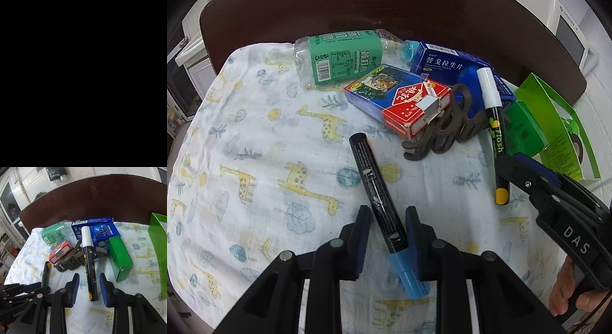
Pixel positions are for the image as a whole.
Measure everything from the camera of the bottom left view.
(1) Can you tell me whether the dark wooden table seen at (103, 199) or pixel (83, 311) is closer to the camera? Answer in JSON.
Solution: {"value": "pixel (83, 311)"}
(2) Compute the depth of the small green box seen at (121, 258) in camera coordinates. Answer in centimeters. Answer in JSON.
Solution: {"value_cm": 9.9}
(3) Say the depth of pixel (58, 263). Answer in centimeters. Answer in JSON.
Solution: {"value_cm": 17.1}
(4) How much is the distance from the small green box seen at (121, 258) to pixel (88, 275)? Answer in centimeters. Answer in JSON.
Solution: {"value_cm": 5.9}
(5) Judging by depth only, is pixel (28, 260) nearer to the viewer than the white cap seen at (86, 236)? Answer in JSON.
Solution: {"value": false}
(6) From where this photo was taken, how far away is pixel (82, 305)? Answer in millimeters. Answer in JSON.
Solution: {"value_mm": 121}
